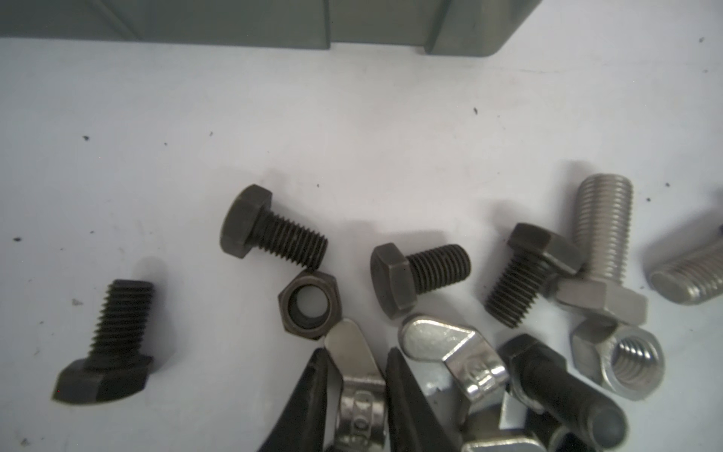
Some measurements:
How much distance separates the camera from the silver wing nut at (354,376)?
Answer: 87mm
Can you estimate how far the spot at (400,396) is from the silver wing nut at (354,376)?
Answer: 22mm
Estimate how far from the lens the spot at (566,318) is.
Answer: 102mm
